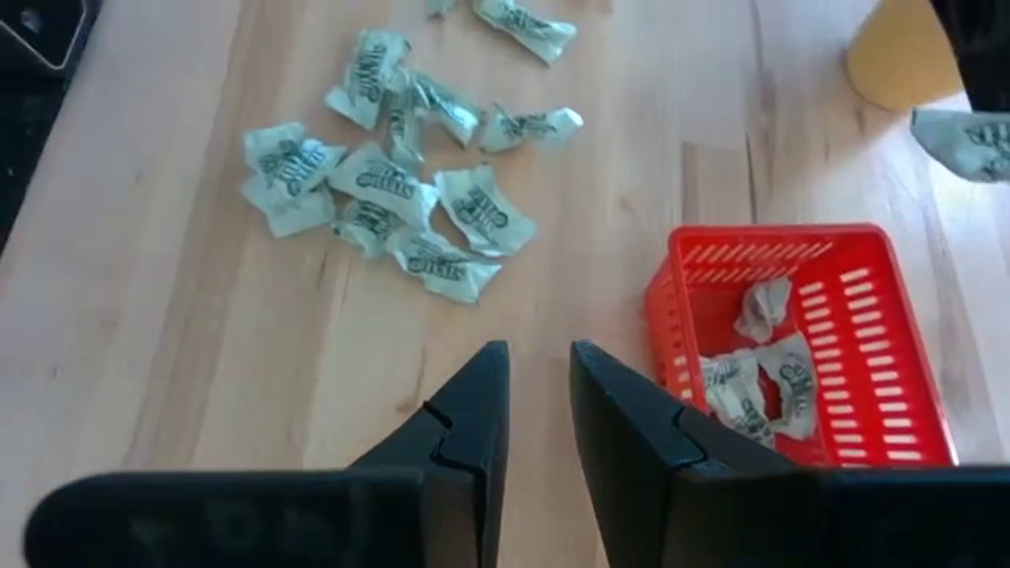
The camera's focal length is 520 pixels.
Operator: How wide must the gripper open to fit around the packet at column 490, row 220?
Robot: Something like 1.1 in.
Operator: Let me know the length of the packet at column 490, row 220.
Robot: About 2.1 in.
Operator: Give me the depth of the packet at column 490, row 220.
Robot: That's 10.2 in.
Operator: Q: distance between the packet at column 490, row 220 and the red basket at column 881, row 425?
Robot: Approximately 8.2 in.
